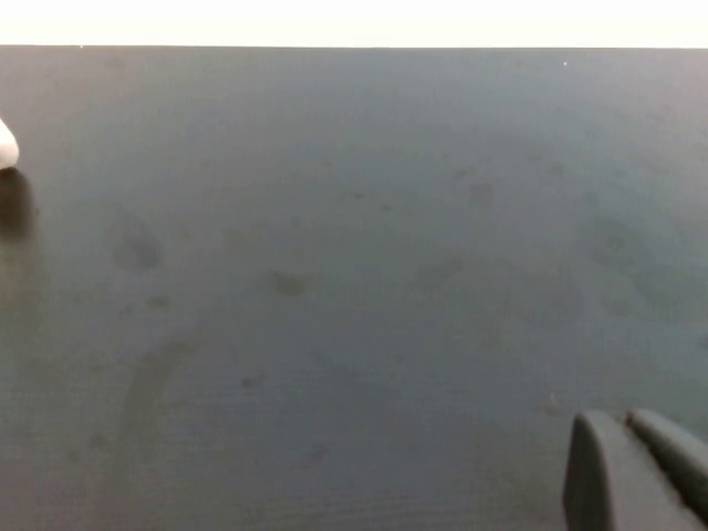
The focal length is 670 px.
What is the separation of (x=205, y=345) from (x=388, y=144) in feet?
0.681

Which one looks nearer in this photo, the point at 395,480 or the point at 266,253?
the point at 395,480

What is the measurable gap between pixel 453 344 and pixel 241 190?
15.5cm

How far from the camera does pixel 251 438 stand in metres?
0.267

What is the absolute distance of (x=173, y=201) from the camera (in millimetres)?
372

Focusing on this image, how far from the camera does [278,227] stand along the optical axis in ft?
1.195

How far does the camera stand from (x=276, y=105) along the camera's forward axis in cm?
47.0

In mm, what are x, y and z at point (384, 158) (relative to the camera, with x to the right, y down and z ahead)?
(21, -78, 428)

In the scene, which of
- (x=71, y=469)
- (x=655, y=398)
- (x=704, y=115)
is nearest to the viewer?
(x=71, y=469)

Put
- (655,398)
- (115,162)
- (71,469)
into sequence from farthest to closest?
(115,162) → (655,398) → (71,469)

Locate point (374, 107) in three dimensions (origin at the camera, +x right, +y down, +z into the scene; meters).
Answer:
(0.016, -0.123, 0.482)

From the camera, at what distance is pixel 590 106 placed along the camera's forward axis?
50.8 cm

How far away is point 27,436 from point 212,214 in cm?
15.5

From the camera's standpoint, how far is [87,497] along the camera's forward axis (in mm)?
241

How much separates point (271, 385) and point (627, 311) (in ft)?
0.614

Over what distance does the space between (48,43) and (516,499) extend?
19.03 inches

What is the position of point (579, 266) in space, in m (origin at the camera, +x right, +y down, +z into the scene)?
(0.123, -0.008, 0.367)

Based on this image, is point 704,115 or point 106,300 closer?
point 106,300

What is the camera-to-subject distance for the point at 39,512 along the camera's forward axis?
23.4 cm

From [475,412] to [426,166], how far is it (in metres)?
0.189

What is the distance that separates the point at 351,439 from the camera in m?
0.274

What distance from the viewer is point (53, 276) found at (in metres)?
0.321
